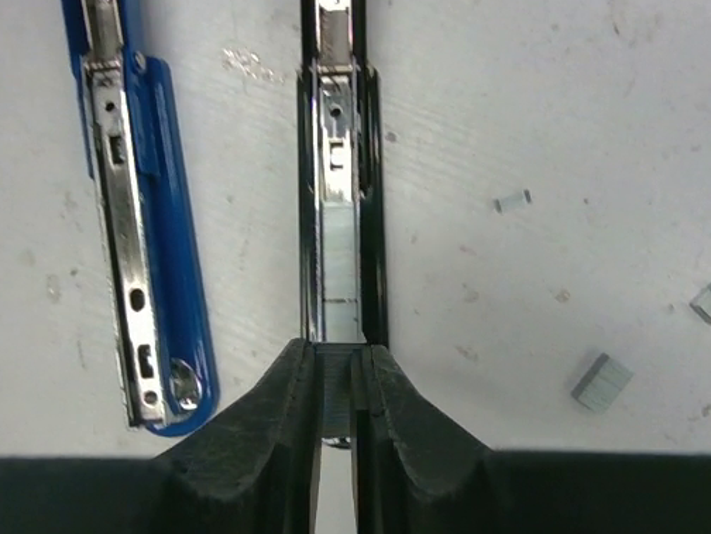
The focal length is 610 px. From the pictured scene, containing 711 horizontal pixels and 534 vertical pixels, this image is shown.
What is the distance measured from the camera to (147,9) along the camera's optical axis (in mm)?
244

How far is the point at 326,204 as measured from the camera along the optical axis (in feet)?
0.727

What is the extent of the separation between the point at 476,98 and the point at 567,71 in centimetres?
3.7

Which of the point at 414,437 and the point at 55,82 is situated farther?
the point at 55,82

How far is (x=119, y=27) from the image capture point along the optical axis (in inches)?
8.69

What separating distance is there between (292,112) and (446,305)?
0.099m

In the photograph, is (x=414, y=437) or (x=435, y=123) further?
(x=435, y=123)

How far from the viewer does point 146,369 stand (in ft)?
0.756

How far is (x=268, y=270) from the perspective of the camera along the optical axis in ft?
0.825

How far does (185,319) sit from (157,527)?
0.217 metres

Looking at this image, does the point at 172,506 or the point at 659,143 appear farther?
the point at 659,143

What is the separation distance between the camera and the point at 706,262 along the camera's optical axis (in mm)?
246

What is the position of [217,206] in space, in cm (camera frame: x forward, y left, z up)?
(25.0, 5.6, 2.4)

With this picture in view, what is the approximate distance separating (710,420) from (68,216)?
27.8cm

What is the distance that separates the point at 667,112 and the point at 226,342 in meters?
0.200

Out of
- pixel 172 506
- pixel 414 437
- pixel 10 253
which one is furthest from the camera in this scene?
pixel 10 253

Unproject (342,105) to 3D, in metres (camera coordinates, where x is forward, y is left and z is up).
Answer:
(0.219, 0.005, 0.057)

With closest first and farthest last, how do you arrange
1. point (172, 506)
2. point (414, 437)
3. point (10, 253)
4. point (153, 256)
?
point (172, 506)
point (414, 437)
point (153, 256)
point (10, 253)

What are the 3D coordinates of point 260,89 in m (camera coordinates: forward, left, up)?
(0.245, 0.038, 0.071)

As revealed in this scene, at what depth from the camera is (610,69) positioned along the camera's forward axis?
0.241 meters

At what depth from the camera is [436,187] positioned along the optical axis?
0.247 m

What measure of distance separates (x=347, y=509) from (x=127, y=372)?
10.9cm

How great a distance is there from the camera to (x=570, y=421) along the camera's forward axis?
25.3cm
